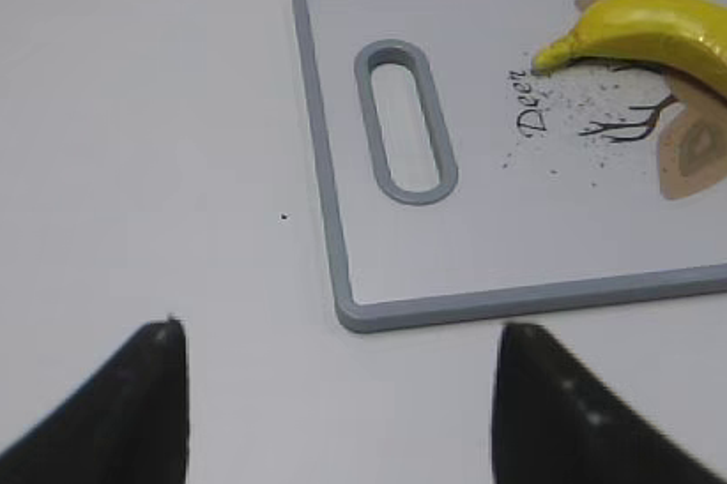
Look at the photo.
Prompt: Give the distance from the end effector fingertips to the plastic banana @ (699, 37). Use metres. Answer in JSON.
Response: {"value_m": 0.375}

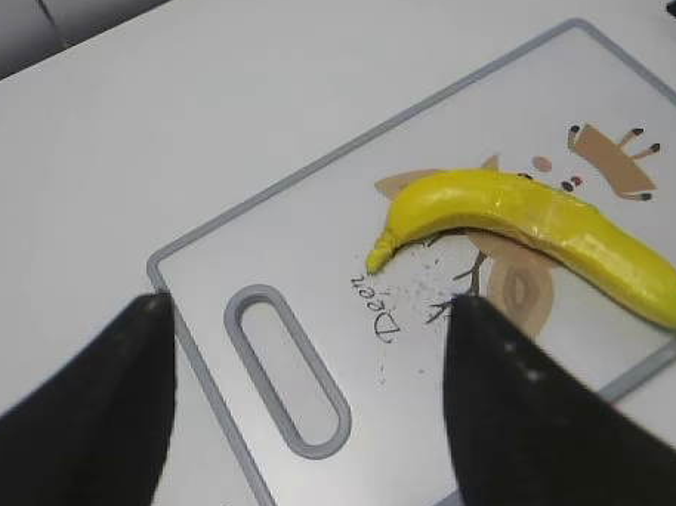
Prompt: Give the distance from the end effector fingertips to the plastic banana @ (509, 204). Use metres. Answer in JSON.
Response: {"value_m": 0.337}

